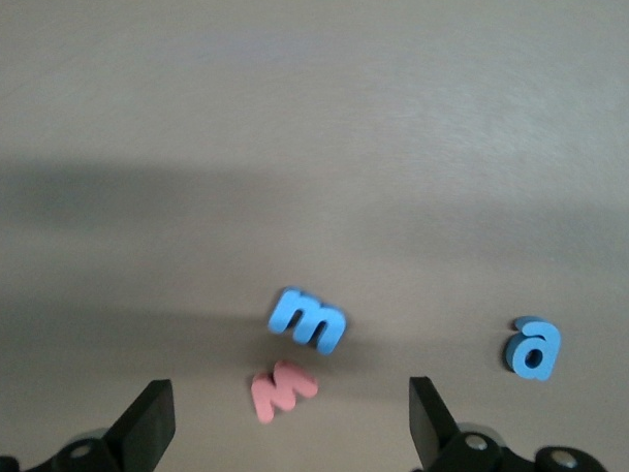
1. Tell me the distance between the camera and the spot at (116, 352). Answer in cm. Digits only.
21.2
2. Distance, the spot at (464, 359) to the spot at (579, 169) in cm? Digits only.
11.7
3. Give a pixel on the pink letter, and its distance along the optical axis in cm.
(282, 389), 21.1 centimeters
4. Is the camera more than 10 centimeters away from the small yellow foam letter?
not found
